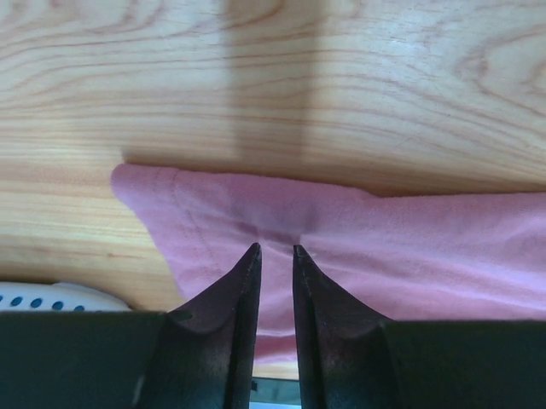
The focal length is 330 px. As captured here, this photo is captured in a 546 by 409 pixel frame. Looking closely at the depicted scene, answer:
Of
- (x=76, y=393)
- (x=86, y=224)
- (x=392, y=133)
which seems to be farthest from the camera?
(x=86, y=224)

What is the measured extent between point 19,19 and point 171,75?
3.9 centimetres

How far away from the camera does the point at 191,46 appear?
0.288ft

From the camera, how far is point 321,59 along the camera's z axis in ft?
0.290

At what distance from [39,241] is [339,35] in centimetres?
17.5

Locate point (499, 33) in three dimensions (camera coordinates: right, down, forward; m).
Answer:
(0.054, -0.043, 0.081)

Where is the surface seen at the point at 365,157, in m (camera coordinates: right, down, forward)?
(0.030, -0.017, 0.114)

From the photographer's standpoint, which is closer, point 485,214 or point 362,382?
point 362,382

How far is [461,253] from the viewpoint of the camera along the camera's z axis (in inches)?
4.97

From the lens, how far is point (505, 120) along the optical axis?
0.326ft

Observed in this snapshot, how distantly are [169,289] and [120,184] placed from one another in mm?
104

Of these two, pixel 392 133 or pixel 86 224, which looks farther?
pixel 86 224

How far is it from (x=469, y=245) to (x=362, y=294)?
6.8cm

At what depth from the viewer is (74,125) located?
0.362ft

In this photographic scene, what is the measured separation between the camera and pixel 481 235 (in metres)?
0.120

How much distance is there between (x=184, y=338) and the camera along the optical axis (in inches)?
1.55

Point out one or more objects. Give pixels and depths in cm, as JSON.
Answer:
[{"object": "shirt", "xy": [409, 247], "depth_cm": 12.7}]

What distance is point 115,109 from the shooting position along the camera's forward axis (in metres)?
0.105
